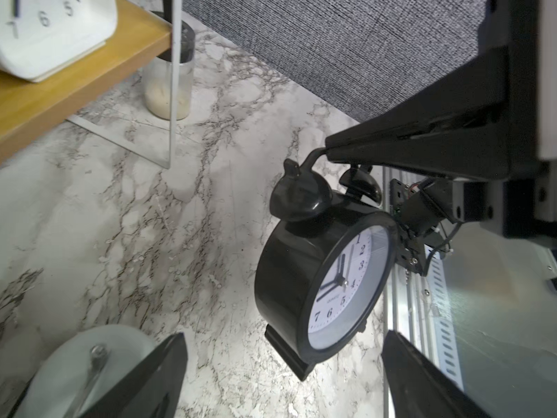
Q1. The point at column 453, row 265 vs the point at column 124, row 127, which is nearer the lens? Tell me briefly.
A1. That would be the point at column 124, row 127.

Q2. The point at column 7, row 173 vs the point at column 382, row 147, which is nearer the lens? Tell me briefly.
A2. That would be the point at column 382, row 147.

Q3. The point at column 28, row 95 vs the point at column 36, row 360, which is nearer the lens? Tell me briefly.
A3. That would be the point at column 28, row 95.

Q4. the depth at the point at column 85, row 201? Tell me briefly.
A4. I'd estimate 24.7 centimetres.

